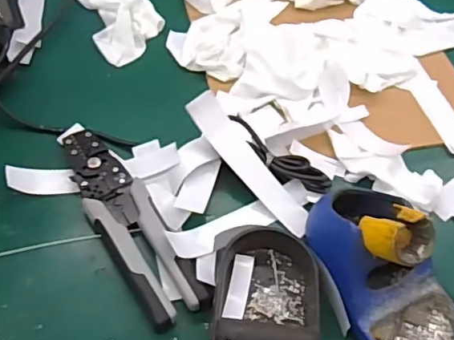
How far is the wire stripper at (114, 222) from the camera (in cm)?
43.9
